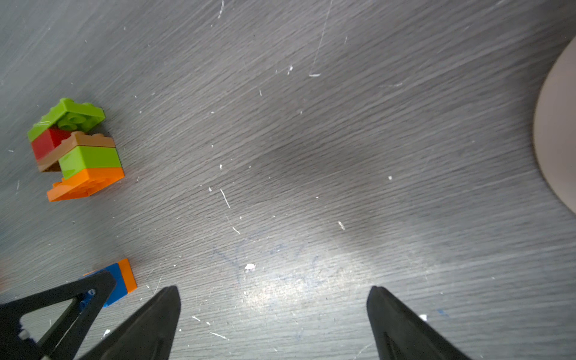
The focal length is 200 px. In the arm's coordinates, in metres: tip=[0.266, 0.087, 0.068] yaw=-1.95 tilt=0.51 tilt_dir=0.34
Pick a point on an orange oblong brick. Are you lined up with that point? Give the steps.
Orange oblong brick: at (91, 180)
Going straight down, the gripper lands at: (307, 248)
Offset right in the picture ≈ -0.188 m
Offset up in the picture ≈ 0.041 m
Picture right, in the arm's axes = (cos(yaw), sin(yaw)) = (cos(-1.95), sin(-1.95)) = (-0.370, -0.929)
Picture up, in the arm's axes = (-sin(yaw), cos(yaw)) = (0.929, -0.370)
Move = offset right × picture right + offset up × picture up = -0.188 × (-0.370, -0.929) + 0.041 × (0.929, -0.370) = (0.108, 0.159) m
Target = tip + move = (0.266, 0.087) + (0.108, 0.159) = (0.374, 0.246) m
Length of the move = √(0.108² + 0.159²) = 0.192 m
Lined up (within 0.02 m)? 0.192 ≥ 0.02, so no
